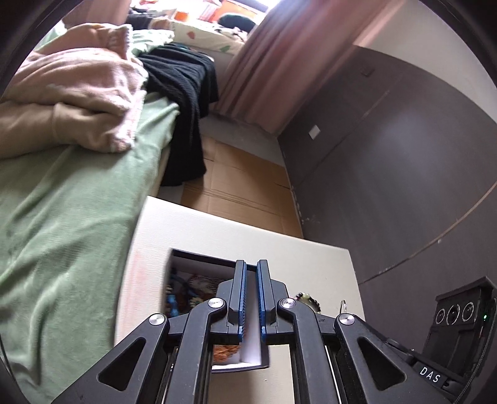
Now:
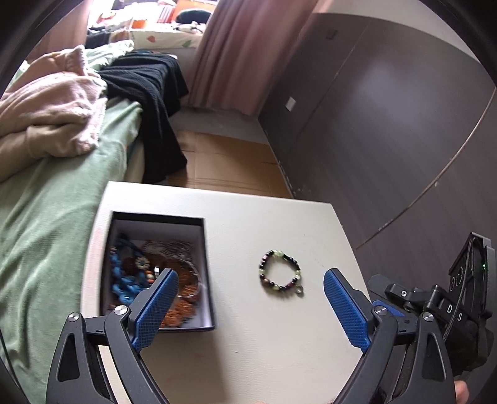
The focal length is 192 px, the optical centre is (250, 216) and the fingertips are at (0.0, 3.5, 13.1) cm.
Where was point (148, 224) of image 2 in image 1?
[199, 263]
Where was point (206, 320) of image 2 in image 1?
[251, 358]
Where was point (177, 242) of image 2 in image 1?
[219, 279]
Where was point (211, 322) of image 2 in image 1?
[260, 360]
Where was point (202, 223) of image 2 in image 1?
[254, 268]
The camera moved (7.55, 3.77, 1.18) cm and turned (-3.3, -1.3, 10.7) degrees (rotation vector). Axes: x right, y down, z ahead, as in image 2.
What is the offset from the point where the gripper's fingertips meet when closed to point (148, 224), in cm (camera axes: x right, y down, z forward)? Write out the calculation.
In image 1: (199, 263)
Lens distortion: too large to triangulate
Depth by eye ≈ 18.5 cm
Right of the camera ≈ -10.9 cm
Down from the camera ≈ 0.9 cm
From the fingertips = (right, down, depth) - fingertips = (-10.9, 0.9, 18.5) - (0.0, 3.5, 13.1) = (-10.9, -2.6, 5.4) cm
Between the fingers? no
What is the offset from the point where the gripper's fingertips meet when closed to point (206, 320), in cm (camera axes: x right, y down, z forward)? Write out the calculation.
In image 1: (251, 358)
Lens distortion: too large to triangulate
Depth by eye ≈ 16.1 cm
Right of the camera ≈ -4.2 cm
Down from the camera ≈ 10.1 cm
From the fingertips = (right, down, depth) - fingertips = (-4.2, 10.1, 16.1) - (0.0, 3.5, 13.1) = (-4.2, 6.6, 3.0) cm
Between the fingers? no
